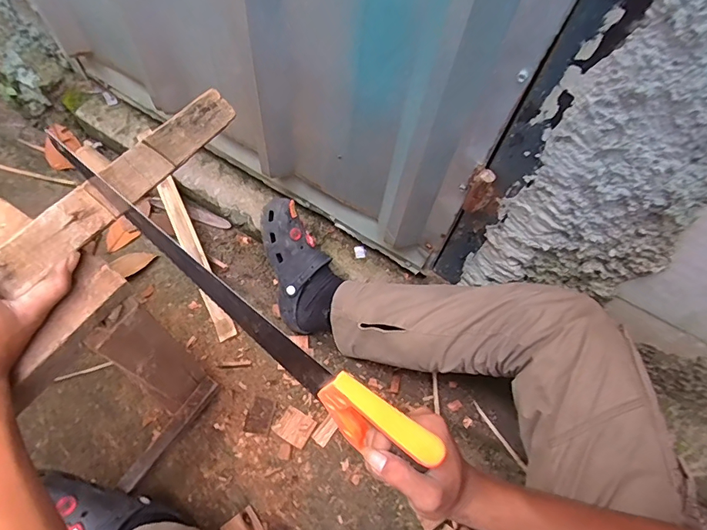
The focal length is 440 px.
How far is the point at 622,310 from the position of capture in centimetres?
63.1

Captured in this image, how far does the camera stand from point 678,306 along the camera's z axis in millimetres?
560

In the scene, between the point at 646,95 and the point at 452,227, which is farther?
the point at 452,227

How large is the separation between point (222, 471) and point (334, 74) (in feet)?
2.079

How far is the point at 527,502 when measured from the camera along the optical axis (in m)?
0.379

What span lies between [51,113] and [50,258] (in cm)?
86.0

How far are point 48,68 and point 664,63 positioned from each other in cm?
115.2

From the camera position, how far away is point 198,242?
0.866 metres

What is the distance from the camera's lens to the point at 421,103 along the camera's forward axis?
1.615 feet

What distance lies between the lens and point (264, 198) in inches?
35.20

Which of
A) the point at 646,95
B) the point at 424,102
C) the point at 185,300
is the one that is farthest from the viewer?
the point at 185,300

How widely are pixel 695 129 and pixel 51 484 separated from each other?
801 mm

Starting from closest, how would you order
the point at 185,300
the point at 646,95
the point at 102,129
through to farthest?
1. the point at 646,95
2. the point at 185,300
3. the point at 102,129

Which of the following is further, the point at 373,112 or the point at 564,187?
the point at 373,112

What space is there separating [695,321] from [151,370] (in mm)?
689

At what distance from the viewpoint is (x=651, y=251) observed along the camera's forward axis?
0.515 meters

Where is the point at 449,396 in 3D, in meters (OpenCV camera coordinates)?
(0.175, 0.239, 0.799)

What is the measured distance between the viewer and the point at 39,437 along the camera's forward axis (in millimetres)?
727

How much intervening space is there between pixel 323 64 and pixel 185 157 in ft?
0.781

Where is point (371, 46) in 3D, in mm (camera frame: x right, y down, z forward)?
(21, -256, 516)

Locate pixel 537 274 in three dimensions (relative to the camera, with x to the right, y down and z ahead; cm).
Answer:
(27.1, 1.4, 64.6)

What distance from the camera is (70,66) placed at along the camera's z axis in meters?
0.976
